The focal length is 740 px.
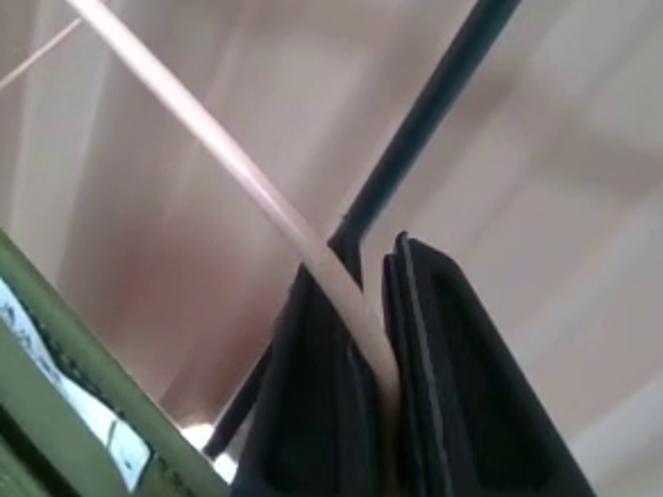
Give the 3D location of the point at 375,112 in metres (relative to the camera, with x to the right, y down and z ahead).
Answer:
(0.044, -0.136, 0.751)

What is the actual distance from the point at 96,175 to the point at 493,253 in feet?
1.535

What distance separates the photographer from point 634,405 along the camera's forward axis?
936 mm

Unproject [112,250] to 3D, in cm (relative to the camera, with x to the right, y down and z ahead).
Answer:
(-28.2, 0.4, 94.6)

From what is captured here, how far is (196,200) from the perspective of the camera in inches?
33.93

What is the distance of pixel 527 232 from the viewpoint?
0.823 m

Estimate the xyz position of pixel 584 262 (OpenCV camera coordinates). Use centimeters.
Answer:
(28.2, 1.6, 82.6)

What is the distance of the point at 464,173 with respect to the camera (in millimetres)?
792

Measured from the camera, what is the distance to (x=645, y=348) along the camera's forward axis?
2.872 ft

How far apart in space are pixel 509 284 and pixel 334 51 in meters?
0.355

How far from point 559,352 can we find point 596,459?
0.218 metres

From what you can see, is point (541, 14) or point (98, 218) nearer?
point (541, 14)

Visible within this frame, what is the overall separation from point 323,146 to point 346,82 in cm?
8.5

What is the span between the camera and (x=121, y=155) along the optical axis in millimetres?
828

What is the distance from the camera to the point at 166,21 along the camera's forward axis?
2.311 ft

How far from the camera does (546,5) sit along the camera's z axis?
65.2 cm

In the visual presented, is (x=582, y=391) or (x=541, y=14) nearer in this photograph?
(x=541, y=14)

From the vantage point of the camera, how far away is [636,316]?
0.849m

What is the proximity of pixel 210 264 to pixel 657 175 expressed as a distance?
0.524 m

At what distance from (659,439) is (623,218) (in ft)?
1.163
